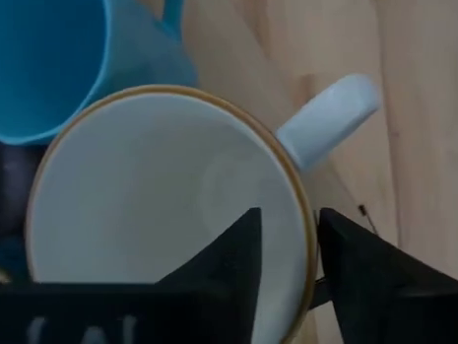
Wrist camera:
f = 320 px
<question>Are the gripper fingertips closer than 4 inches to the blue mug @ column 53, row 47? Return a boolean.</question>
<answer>False</answer>
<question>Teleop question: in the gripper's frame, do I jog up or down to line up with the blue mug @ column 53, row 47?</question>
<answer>Go up.</answer>
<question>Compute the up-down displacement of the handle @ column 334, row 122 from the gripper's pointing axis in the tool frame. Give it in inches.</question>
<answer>Shift 1.4 inches up to line up.</answer>
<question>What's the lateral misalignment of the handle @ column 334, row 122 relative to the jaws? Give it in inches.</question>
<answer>About 0.4 inches right, I think.</answer>
